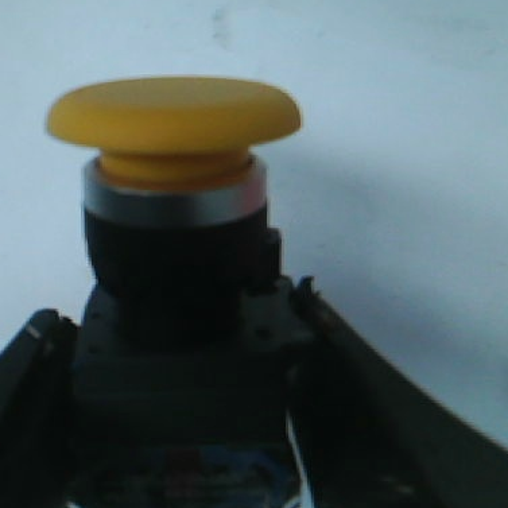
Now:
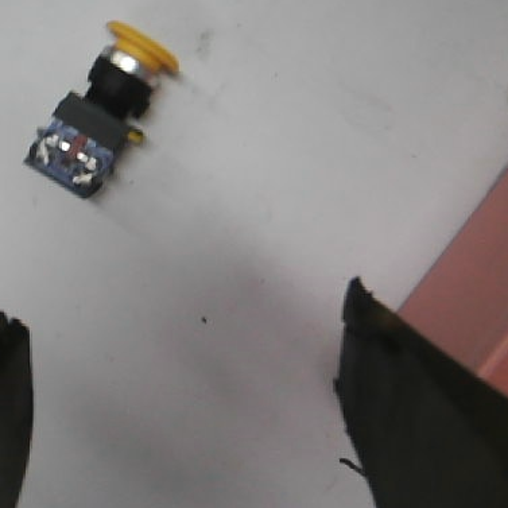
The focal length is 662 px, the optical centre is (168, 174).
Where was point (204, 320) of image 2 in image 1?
hidden
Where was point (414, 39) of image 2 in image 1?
out of view
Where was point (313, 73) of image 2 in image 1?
[365, 16]
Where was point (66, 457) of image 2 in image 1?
out of view
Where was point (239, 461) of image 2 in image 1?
out of view
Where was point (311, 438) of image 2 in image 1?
out of view
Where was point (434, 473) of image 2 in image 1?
on the gripper
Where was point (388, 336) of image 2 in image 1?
on the gripper
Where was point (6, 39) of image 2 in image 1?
out of view
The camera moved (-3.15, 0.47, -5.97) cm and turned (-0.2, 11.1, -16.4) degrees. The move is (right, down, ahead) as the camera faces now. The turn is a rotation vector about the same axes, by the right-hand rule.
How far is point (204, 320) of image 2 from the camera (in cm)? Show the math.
Match in image 1: hidden, so can't triangulate
Estimated depth ≈ 32.1 cm
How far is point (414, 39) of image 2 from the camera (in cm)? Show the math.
Match in image 1: out of view, so can't triangulate
Estimated depth ≈ 32.4 cm
